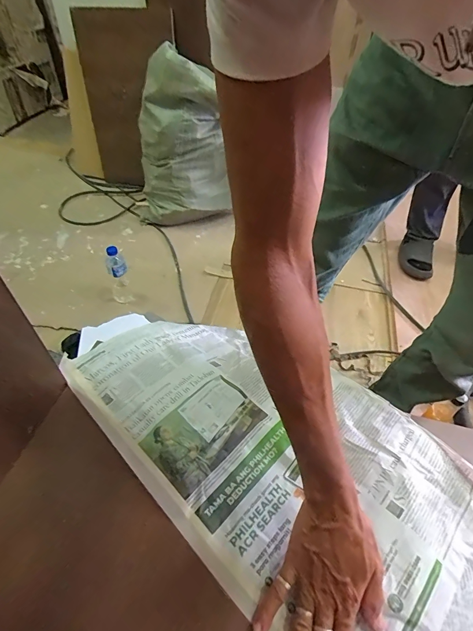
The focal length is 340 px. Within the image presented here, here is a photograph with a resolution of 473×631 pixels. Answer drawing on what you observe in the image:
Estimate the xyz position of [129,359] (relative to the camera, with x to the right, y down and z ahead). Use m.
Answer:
(-0.171, 0.069, 0.534)

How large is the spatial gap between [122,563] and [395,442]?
0.372 metres

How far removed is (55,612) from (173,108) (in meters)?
1.306

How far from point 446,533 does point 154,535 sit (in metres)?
0.345

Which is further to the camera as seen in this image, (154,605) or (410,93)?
(410,93)

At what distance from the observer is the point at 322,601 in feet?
1.098

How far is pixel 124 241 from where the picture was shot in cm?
135.1

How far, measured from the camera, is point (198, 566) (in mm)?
374

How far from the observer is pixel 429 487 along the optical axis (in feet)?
1.404

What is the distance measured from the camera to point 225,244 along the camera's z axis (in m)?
1.404

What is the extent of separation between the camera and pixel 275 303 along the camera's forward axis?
27.0cm

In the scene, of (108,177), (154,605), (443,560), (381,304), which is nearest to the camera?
(154,605)

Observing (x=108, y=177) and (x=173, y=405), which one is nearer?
(x=173, y=405)

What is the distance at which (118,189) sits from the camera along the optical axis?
1.567 m

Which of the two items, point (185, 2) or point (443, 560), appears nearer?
point (443, 560)

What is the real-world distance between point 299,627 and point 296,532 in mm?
81

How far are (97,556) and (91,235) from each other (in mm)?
1193

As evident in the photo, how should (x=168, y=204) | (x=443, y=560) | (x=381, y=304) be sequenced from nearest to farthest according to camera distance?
1. (x=443, y=560)
2. (x=381, y=304)
3. (x=168, y=204)

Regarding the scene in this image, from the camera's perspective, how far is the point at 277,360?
286 mm

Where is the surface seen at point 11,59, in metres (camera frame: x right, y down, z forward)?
(-1.353, -1.538, 2.021)

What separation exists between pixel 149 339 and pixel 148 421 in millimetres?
151

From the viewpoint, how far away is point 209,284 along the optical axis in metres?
1.244

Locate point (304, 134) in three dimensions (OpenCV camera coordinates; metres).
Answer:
(0.044, -0.116, 0.215)
